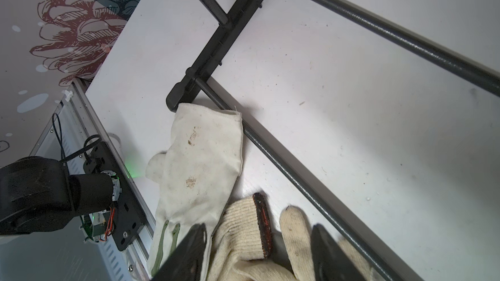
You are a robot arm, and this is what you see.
The dark-cuffed glove seen at 242,232 — how far ahead of the fingertips along the approach axis in meters? Just the number. Answer: 0.097
In which direction and by how much should the end effector translate sideways to align with the dark-cuffed glove seen at 242,232 in meters? Just the number. Count left as positive. Answer: +0.019
